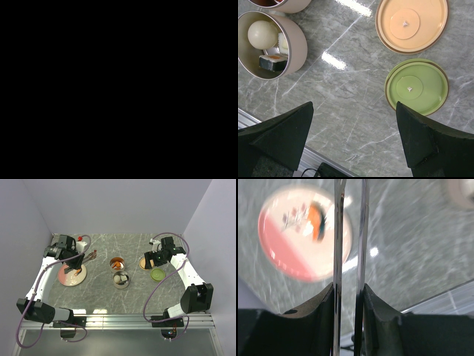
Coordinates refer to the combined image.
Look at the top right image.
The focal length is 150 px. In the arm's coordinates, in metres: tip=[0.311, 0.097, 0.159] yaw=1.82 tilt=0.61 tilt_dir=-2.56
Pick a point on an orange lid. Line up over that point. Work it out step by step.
Orange lid: pixel (411, 24)
Where the gripper would land: (373, 75)
Error right in the picture ≈ 0.061 m
Error up in the picture ≈ 0.091 m
Picture right, in the arm's axes = (cos(yaw), sin(yaw)) = (cos(1.82), sin(1.82)) = (-0.247, 0.969)
Picture up, in the arm's axes = (-sin(yaw), cos(yaw)) = (-0.969, -0.247)
Move = error right * picture right + error up * picture up = 0.061 * (-0.247, 0.969) + 0.091 * (-0.969, -0.247) = (-0.103, 0.037) m
Target = tip + move = (0.311, 0.097) + (-0.103, 0.037) = (0.208, 0.134) m
Distance to move = sqrt((-0.103)^2 + 0.037^2) = 0.109 m
Already lined up (within 0.02 m)? 0.109 >= 0.02, so no
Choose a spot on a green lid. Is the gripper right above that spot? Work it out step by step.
Green lid: pixel (417, 87)
Where the gripper would land: (373, 75)
Error right in the picture ≈ 0.081 m
Error up in the picture ≈ -0.017 m
Picture right, in the arm's axes = (cos(yaw), sin(yaw)) = (cos(1.82), sin(1.82)) = (-0.247, 0.969)
Picture up, in the arm's axes = (-sin(yaw), cos(yaw)) = (-0.969, -0.247)
Move = error right * picture right + error up * picture up = 0.081 * (-0.247, 0.969) + (-0.017) * (-0.969, -0.247) = (-0.004, 0.083) m
Target = tip + move = (0.311, 0.097) + (-0.004, 0.083) = (0.307, 0.180) m
Distance to move = sqrt((-0.004)^2 + 0.083^2) = 0.083 m
Lined up (within 0.02 m)? 0.083 >= 0.02, so no
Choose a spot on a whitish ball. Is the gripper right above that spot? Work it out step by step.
Whitish ball: pixel (262, 33)
Where the gripper would land: (373, 75)
Error right in the picture ≈ -0.198 m
Error up in the picture ≈ 0.077 m
Picture right, in the arm's axes = (cos(yaw), sin(yaw)) = (cos(1.82), sin(1.82)) = (-0.247, 0.969)
Picture up, in the arm's axes = (-sin(yaw), cos(yaw)) = (-0.969, -0.247)
Move = error right * picture right + error up * picture up = -0.198 * (-0.247, 0.969) + 0.077 * (-0.969, -0.247) = (-0.026, -0.211) m
Target = tip + move = (0.311, 0.097) + (-0.026, -0.211) = (0.285, -0.114) m
Distance to move = sqrt((-0.026)^2 + (-0.211)^2) = 0.213 m
Lined up (within 0.02 m)? 0.213 >= 0.02, so no
